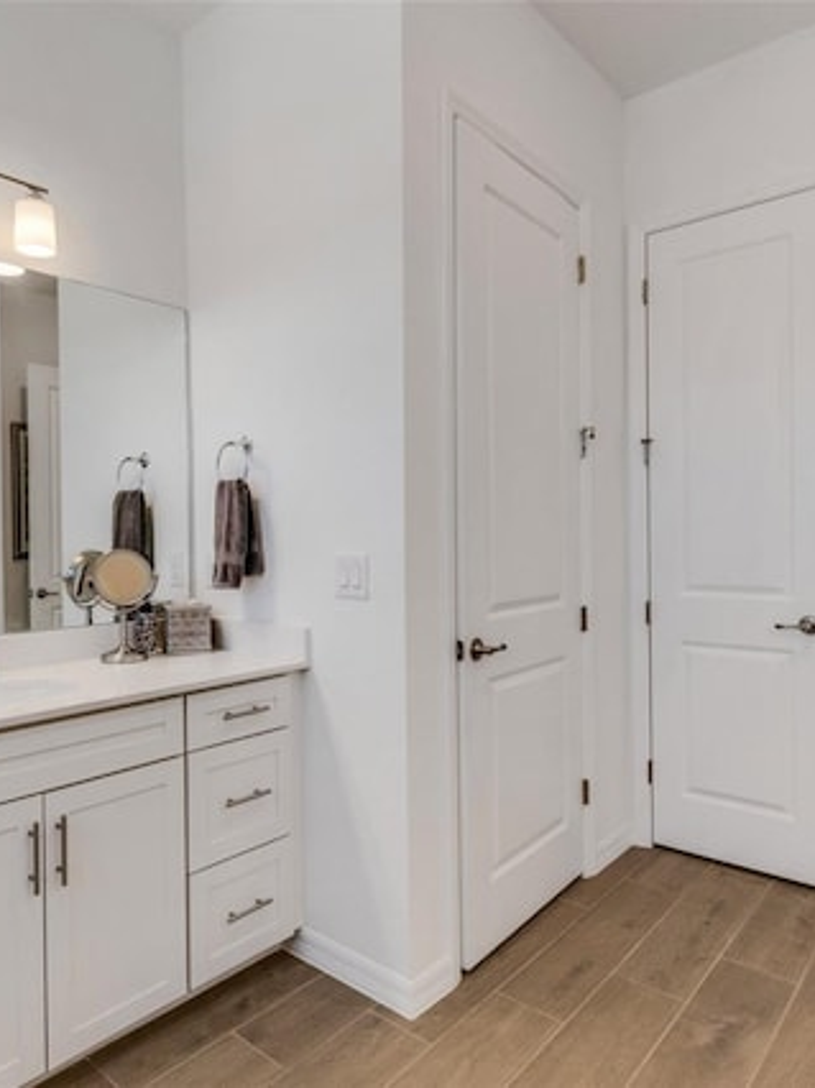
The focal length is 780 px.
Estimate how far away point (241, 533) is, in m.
2.29
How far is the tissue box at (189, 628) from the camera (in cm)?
239.3
